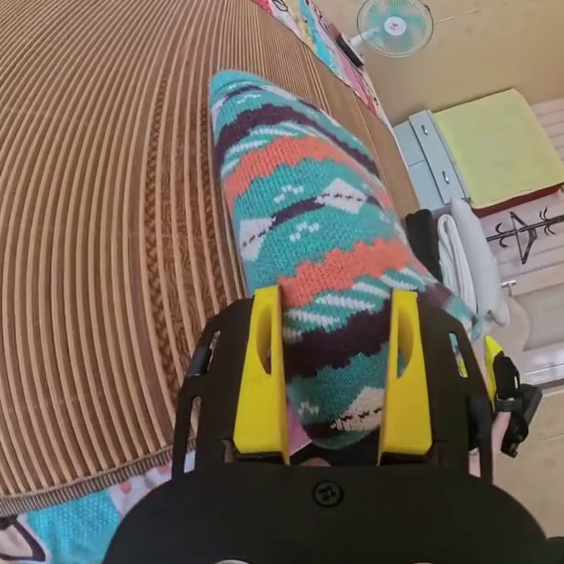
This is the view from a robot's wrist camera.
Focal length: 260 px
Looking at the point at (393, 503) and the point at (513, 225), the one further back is the point at (513, 225).
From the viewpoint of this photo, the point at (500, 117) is 1.55 meters away.
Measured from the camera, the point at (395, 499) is 0.04 meters away.
